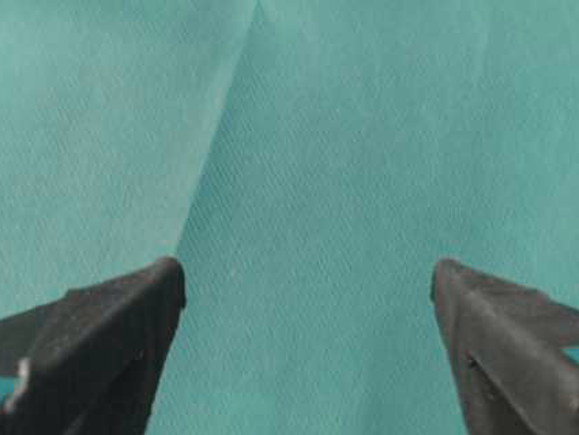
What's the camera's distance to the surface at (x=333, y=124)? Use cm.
25.0 centimeters
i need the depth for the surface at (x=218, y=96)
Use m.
0.254 meters
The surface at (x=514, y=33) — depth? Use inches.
10.1 inches
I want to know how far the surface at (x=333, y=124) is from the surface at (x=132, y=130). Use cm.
5.6 centimeters
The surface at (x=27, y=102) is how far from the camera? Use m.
0.254 meters
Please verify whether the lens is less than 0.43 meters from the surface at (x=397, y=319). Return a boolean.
true
